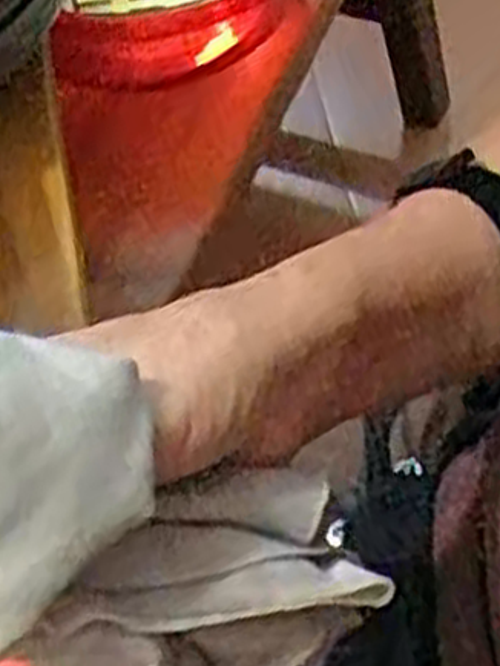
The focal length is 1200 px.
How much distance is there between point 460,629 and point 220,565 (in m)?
0.20

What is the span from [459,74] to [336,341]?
1.58 m

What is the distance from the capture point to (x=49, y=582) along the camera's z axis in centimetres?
28.6

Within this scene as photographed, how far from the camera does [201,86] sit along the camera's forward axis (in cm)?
90.1

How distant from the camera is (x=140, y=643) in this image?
31.2cm

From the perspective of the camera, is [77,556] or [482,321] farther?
[482,321]

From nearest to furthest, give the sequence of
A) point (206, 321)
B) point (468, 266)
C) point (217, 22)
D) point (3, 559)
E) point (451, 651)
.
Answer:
point (3, 559)
point (206, 321)
point (468, 266)
point (451, 651)
point (217, 22)

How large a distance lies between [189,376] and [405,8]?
3.696ft

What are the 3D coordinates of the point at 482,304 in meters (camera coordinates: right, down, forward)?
(0.078, -0.010, 0.408)

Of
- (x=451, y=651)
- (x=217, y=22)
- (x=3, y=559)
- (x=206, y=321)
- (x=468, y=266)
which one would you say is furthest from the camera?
(x=217, y=22)

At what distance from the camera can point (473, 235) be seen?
0.40 meters

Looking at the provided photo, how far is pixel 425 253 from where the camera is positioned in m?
0.39

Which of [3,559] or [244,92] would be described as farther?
[244,92]

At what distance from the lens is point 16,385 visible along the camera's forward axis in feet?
0.93

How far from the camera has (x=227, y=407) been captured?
31.9 centimetres

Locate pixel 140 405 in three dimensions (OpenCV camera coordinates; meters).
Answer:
(-0.027, 0.018, 0.299)

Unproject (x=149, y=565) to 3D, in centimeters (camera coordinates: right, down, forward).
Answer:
(-2.6, 5.9, 31.5)

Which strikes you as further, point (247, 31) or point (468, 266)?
point (247, 31)

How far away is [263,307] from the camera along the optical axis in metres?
0.34

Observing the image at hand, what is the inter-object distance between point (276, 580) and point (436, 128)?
1.20 metres

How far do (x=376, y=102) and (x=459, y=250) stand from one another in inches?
53.21

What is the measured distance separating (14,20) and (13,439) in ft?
1.02

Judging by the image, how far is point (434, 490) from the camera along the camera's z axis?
0.54 metres
